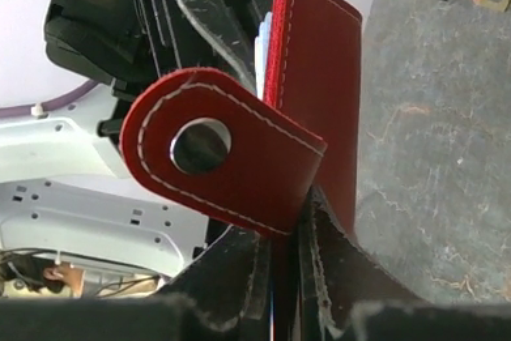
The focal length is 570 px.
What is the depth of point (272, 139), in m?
0.099
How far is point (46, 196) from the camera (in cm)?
50.2
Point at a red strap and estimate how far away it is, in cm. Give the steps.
Location: (252, 194)
Opposite edges: (130, 108), (311, 184)
Size in the image = sqrt((311 - 130)**2 + (184 - 108)**2) = 196 px
Actual size ~ 3.5 cm
Distance = focal length * actual size / size in the image = 570 * 3.5 / 196 = 10.2 cm
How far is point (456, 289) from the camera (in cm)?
34.6
